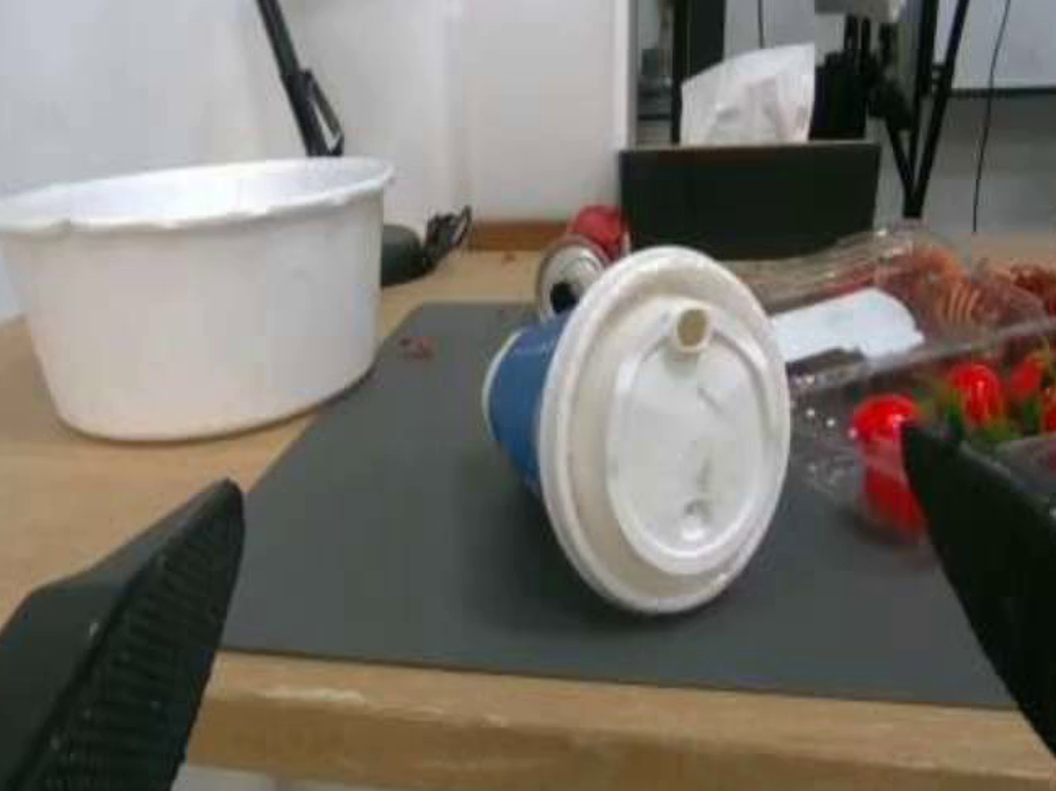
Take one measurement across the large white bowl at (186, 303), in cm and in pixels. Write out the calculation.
Actual size ≈ 18.1 cm
Edge pixels: (26, 318), (379, 285)
Apparent size = √((379 − 26)² + (318 − 285)²) = 355 px
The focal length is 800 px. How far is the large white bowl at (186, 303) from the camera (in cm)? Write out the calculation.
Distance = focal length × actual size / apparent size = 800 × 18.1 / 355 = 40.8 cm
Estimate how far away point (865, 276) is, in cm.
46.8
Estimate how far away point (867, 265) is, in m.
0.472
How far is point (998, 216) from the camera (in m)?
2.651
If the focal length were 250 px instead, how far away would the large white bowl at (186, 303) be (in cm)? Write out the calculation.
Distance = focal length × actual size / apparent size = 250 × 18.1 / 355 = 12.7 cm
